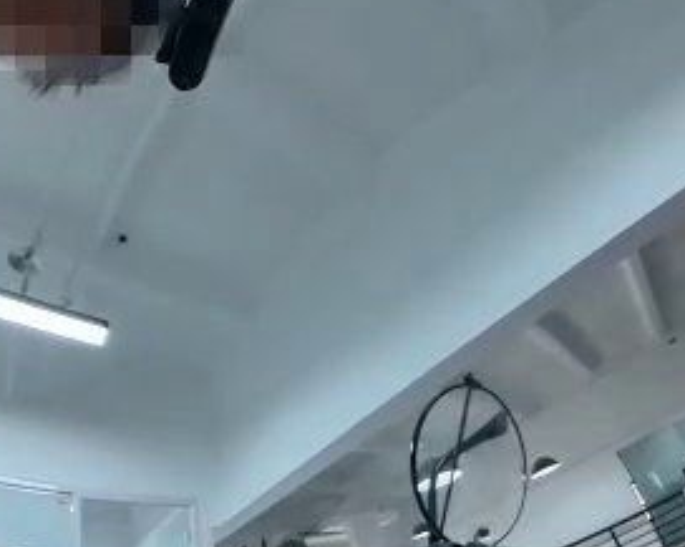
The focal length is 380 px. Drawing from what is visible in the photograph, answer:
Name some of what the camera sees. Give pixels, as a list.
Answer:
- glasses (467, 465)

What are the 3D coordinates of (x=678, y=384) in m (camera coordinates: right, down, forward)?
(4.893, 1.442, 3.995)

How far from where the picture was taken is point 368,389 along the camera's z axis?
201.0 centimetres

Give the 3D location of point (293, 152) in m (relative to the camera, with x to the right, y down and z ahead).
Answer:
(-0.333, -0.790, 2.595)

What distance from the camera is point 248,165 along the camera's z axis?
2.60 metres

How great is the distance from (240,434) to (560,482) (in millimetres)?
5285

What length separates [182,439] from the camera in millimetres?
3200

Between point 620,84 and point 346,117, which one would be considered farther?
point 346,117

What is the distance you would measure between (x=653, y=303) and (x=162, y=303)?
215.81 inches

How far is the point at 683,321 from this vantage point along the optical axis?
4.14 meters

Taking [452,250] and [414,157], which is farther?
[414,157]

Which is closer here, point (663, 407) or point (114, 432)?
point (114, 432)

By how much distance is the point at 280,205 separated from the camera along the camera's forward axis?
2.82 metres

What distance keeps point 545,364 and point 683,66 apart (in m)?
4.22

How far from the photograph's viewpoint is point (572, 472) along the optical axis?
190.73 inches

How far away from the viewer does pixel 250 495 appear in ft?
8.31

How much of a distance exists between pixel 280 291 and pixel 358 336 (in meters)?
1.16

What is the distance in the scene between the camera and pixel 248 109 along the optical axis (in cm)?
237.7
